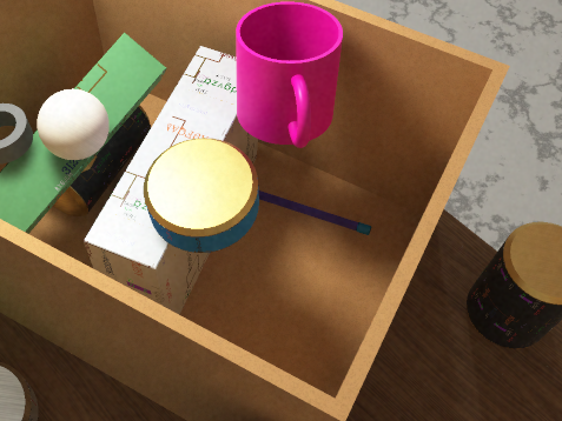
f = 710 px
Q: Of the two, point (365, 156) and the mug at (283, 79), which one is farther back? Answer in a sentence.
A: Of point (365, 156) and the mug at (283, 79), the more distant from the viewpoint is point (365, 156).
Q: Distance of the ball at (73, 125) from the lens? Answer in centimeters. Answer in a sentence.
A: The z-distance from the camera to the ball at (73, 125) is 52.6 centimetres.
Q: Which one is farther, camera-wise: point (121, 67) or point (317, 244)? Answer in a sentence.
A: Of point (121, 67) and point (317, 244), the one farther from the camera is point (317, 244).
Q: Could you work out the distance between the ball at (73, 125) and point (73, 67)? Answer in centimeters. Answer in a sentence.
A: Taking depth into account, the ball at (73, 125) and point (73, 67) are 21.5 centimetres apart.
